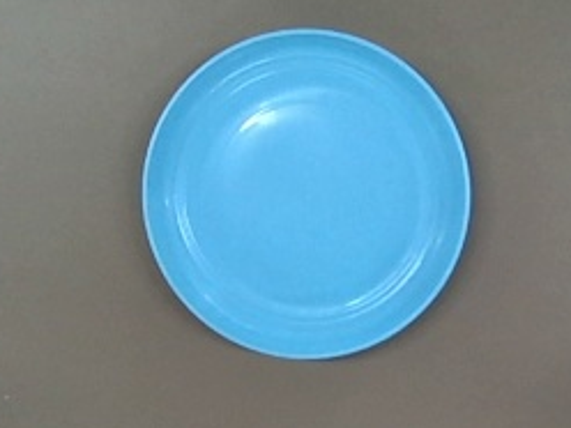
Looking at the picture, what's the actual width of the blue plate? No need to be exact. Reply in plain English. Close to 8 inches.
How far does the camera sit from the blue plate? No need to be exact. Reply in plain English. Approximately 22 inches.
